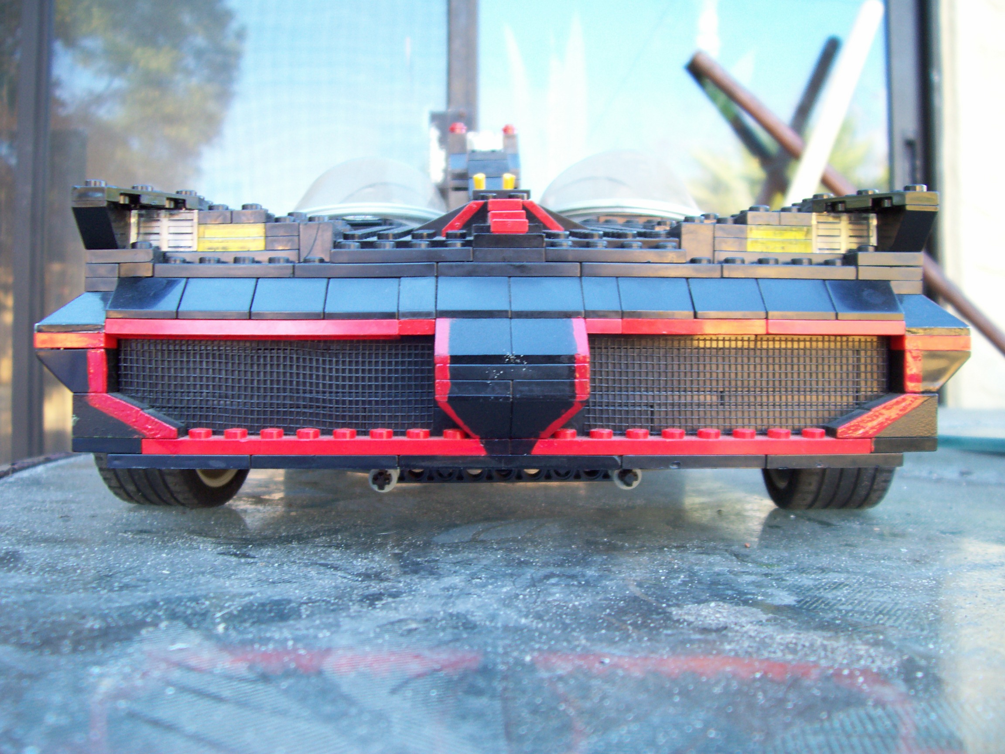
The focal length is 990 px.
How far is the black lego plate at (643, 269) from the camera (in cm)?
22.9
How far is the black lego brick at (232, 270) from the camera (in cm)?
22.6
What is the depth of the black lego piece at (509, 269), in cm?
22.8
